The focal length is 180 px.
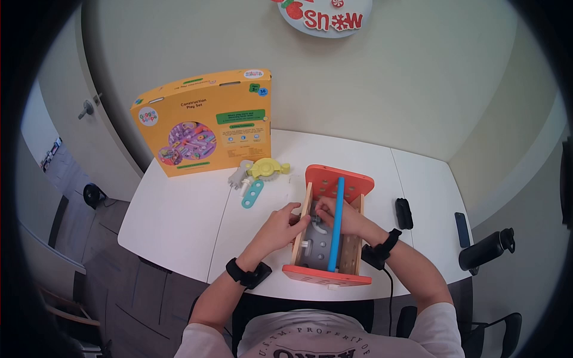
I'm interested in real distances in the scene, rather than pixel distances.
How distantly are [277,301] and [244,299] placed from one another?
119 mm

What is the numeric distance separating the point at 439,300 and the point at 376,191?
434mm

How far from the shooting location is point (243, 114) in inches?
17.64

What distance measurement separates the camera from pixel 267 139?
54.0 cm

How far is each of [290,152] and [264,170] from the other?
5.18 inches

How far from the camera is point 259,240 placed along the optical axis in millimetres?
348

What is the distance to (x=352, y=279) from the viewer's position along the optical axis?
28.5cm

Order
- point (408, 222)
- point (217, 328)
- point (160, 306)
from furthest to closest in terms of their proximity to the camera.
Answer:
1. point (160, 306)
2. point (408, 222)
3. point (217, 328)

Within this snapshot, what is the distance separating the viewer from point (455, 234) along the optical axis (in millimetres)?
539

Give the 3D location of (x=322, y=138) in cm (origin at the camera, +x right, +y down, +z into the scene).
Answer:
(9.8, -16.0, 65.6)

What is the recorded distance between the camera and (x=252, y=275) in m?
0.343

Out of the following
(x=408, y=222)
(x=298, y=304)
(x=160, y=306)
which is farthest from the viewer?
(x=160, y=306)

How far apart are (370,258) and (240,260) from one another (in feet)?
0.911

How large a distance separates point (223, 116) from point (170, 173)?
1.032 feet

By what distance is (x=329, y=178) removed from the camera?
0.444 meters

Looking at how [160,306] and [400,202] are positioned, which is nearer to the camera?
[400,202]

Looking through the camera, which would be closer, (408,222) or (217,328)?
(217,328)

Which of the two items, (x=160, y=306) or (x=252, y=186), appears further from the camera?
(x=160, y=306)

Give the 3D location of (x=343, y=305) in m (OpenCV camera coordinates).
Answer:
(0.152, 0.389, 0.475)

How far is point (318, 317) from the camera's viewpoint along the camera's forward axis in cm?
40.4

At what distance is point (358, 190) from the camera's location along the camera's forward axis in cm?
45.3

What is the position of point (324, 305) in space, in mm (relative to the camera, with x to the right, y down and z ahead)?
(87, 369, 455)

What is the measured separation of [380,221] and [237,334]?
0.617 metres
